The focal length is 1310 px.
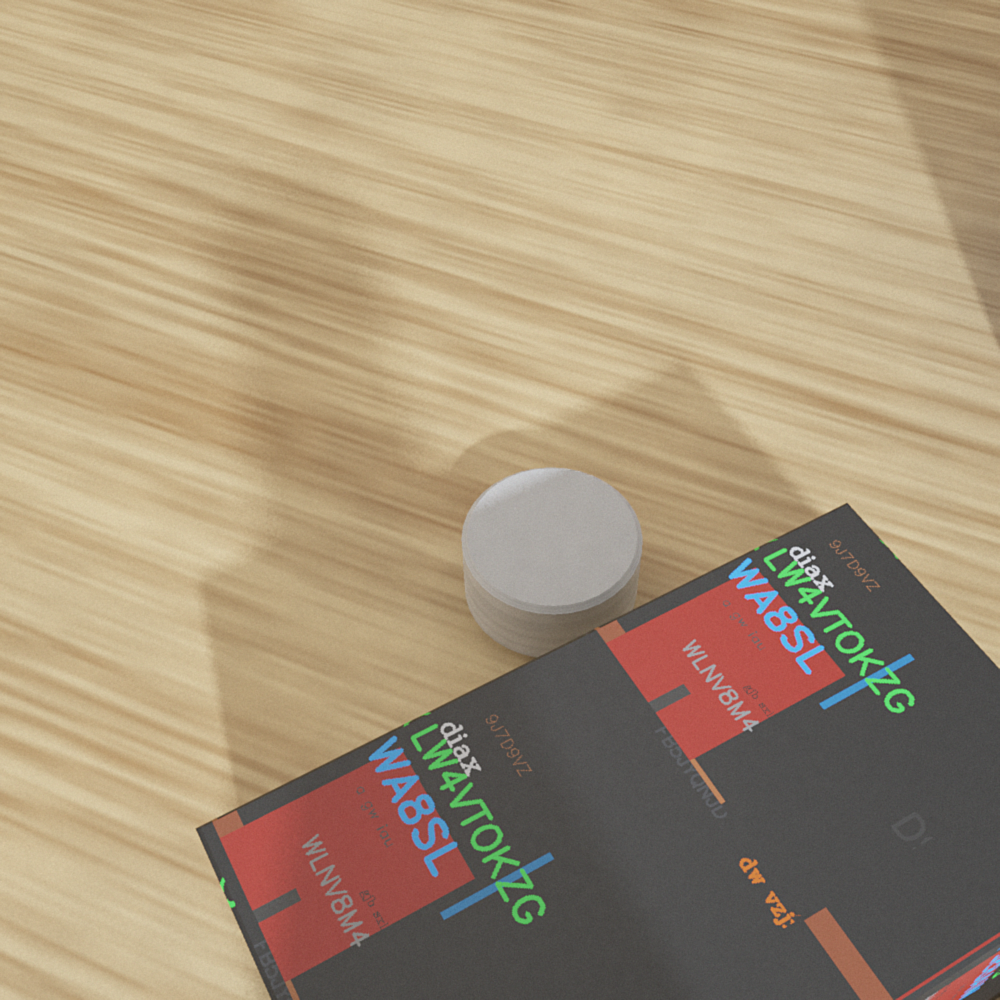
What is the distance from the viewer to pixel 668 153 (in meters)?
0.397

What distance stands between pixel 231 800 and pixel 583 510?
9.7cm

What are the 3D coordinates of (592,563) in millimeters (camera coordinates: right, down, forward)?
(20, 14, 280)

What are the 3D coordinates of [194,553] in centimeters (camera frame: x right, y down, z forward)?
(-7.2, 1.3, 30.9)

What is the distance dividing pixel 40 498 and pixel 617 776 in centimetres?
18.2

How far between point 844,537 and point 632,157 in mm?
203

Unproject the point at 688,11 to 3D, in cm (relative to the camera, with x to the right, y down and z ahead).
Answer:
(6.4, -16.6, 44.3)

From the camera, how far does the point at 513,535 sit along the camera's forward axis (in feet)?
0.936

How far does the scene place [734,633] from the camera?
0.215 meters

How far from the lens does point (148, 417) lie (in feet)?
1.101

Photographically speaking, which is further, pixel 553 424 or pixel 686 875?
pixel 553 424

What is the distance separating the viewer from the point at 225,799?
0.271 m

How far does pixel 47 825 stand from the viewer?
268 millimetres

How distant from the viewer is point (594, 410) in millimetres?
335

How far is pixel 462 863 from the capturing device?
7.57 inches

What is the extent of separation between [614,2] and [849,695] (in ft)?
1.027

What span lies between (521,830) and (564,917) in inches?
0.57

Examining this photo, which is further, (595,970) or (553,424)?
(553,424)

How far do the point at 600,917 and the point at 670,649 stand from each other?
4.6 cm

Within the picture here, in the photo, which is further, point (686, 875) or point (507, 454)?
point (507, 454)

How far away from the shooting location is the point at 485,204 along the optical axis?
1.260 feet
